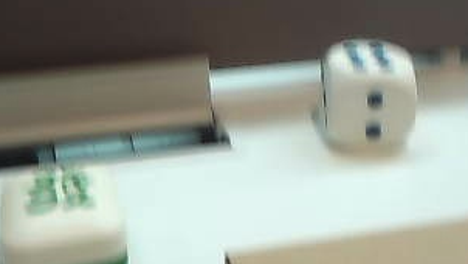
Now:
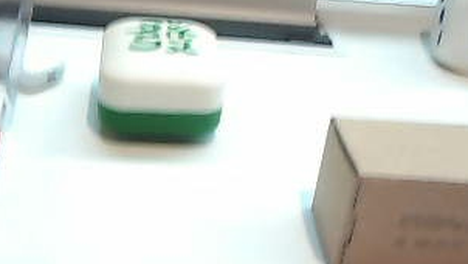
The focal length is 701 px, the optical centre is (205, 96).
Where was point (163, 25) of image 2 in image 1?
[58, 176]
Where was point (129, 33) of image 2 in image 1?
[25, 192]
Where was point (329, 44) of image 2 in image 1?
[227, 141]
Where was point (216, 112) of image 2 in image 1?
[121, 259]
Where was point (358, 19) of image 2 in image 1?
[251, 107]
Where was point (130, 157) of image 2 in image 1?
out of view
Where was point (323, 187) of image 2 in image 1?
out of view
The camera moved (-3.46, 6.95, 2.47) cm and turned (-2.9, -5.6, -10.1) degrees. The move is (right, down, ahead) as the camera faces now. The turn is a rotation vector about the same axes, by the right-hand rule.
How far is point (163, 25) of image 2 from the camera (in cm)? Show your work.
Match in image 1: (58, 176)
Lens distortion: small
With the camera's turn undone = (58, 176) rotated by (2.9, 5.6, 10.1) degrees = (120, 119)
Disparity in y = 119 − 25 = 94 px
Pixels from centre = 119 − 96 = 23 px
Depth = (focal length × move down − pixels from centre × move ahead) / disparity = (701 × 6.95 − 23 × 2.47) / 94 = (4871.95 − 56.81) / 94 = 4815.14 / 94 = 51.2 cm
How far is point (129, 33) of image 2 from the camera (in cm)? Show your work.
Match in image 1: (25, 192)
Lens distortion: small
With the camera's turn undone = (25, 192) rotated by (2.9, 5.6, 10.1) degrees = (86, 128)
Disparity in y = 128 − 33 = 95 px
Pixels from centre = 128 − 96 = 32 px
Depth = (focal length × move down − pixels from centre × move ahead) / disparity = (701 × 6.95 − 32 × 2.47) / 95 = (4871.95 − 79.04) / 95 = 4792.91 / 95 = 50.5 cm
